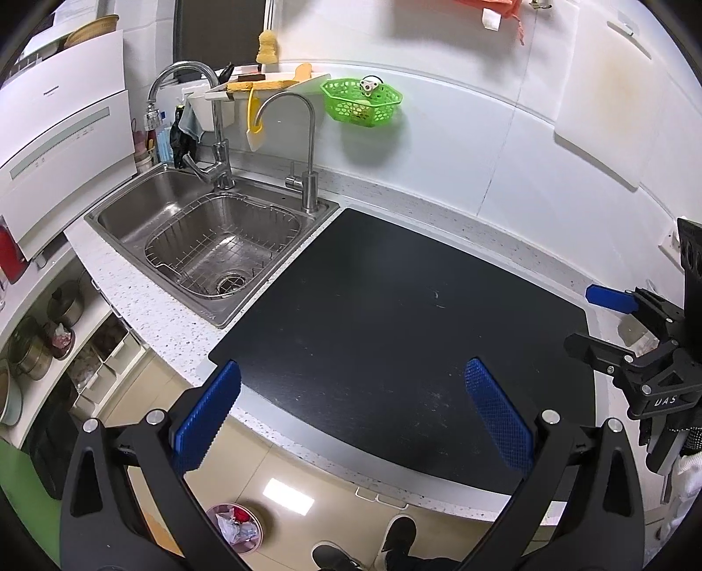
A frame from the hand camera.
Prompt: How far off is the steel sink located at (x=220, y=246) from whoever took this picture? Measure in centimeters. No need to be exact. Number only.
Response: 69

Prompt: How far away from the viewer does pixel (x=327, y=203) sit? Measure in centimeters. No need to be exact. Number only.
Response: 62

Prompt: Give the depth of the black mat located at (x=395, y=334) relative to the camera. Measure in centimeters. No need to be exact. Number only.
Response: 39

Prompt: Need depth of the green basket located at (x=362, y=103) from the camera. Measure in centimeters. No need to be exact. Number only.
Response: 39

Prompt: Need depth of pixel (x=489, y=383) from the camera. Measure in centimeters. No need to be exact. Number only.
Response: 9

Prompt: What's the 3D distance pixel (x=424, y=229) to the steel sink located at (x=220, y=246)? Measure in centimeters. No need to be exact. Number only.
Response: 54

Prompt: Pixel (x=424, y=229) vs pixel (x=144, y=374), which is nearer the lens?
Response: pixel (x=424, y=229)

